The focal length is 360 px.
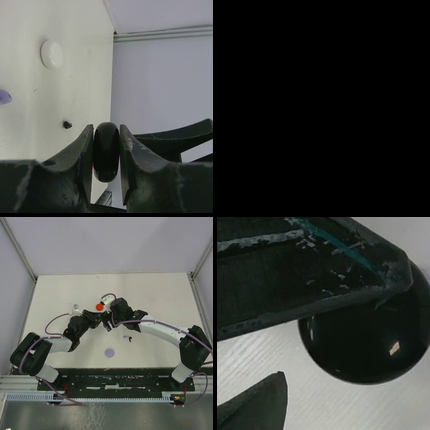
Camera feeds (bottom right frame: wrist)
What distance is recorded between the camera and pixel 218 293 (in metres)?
0.11

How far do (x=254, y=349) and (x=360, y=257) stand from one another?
191mm

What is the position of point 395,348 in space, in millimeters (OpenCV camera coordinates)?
(24, 8, 120)

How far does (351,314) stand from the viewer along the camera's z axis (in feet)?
0.39

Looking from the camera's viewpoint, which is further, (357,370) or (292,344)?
(292,344)

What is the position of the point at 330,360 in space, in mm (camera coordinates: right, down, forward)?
(2, 13, 123)

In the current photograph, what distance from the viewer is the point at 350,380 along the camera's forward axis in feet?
0.41

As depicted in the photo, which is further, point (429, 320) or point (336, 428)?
point (336, 428)

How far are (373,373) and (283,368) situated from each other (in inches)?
6.54

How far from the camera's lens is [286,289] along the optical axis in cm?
10.8

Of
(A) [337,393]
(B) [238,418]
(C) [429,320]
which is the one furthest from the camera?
(A) [337,393]

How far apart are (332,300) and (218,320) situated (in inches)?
1.29

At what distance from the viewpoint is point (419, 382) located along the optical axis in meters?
0.26

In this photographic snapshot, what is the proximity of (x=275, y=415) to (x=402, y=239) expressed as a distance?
17.8 cm

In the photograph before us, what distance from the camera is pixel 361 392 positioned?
10.65 inches

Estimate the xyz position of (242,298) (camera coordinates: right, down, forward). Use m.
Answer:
(-0.022, -0.007, 0.107)

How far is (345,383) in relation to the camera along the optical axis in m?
0.27

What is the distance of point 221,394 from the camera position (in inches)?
11.42

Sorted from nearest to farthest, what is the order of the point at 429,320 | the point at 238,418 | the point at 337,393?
the point at 238,418 < the point at 429,320 < the point at 337,393

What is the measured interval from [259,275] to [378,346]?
0.04 metres

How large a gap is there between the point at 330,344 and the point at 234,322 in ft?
0.10

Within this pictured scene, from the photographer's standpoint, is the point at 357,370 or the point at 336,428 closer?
the point at 357,370

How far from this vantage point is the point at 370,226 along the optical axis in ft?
0.88
